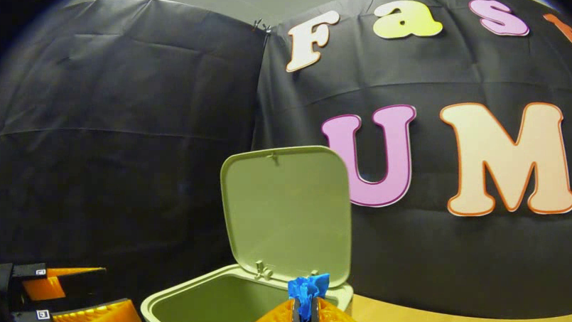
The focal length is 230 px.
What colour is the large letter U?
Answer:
Pinkish purple
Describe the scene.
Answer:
A green box with its lid open stands in front of a black backdrop decorated with large colourful letters. A crumpled blue object is at the bottom, near the gripper's orange parts. More orange and black parts are visible at the lower left.
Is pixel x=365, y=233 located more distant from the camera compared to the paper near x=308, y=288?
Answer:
Yes.
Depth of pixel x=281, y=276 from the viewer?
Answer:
Looks like 28.9 centimeters.
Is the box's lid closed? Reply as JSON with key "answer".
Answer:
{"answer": "no"}
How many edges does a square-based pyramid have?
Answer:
Eight
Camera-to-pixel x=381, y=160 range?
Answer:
Somewhere near 59.5 centimeters.
